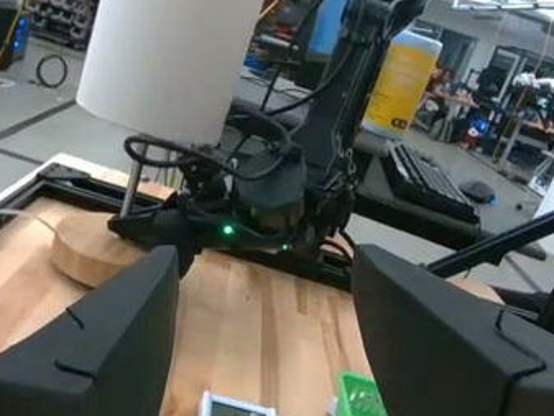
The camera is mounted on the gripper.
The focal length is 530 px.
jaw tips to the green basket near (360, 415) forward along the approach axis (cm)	23.5
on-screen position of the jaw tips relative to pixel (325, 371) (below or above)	above
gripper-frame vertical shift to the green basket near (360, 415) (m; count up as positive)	-0.272
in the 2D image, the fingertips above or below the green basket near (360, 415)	above
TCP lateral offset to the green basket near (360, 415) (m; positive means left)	-0.100
